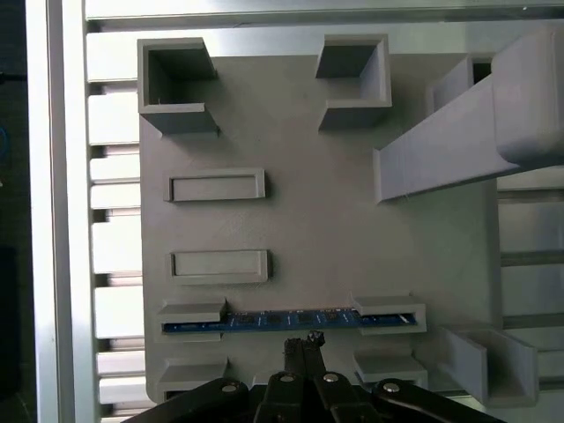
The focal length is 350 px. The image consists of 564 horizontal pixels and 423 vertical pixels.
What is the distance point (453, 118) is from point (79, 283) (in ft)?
0.714

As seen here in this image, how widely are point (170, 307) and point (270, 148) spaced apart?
10.9 centimetres

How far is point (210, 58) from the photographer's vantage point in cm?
19.1

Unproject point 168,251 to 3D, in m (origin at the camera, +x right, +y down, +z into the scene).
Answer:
(-0.066, 0.021, 0.206)

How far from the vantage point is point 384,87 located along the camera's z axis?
0.568 ft

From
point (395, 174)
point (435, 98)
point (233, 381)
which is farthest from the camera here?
point (435, 98)

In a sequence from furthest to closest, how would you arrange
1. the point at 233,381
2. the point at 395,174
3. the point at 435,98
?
the point at 435,98 > the point at 395,174 > the point at 233,381

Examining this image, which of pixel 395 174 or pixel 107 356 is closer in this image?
pixel 395 174

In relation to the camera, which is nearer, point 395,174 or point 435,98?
point 395,174

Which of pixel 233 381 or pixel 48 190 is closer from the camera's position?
pixel 233 381

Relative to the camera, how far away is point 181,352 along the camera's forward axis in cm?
20.5

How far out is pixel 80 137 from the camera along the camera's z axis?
21.5 cm

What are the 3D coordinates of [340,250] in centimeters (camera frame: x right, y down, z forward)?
(3.6, 2.1, 20.9)

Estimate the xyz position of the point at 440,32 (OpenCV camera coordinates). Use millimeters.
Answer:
(102, -118, 221)

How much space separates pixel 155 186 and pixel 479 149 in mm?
169

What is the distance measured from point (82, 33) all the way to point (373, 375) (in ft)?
0.873

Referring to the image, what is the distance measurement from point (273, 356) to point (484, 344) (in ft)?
0.405

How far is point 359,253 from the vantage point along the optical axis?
0.210m

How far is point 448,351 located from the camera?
0.201 meters

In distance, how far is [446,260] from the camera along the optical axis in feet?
0.694

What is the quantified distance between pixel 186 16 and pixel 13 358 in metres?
1.207

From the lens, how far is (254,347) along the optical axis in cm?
20.7

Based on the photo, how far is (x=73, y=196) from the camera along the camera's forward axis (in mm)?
213
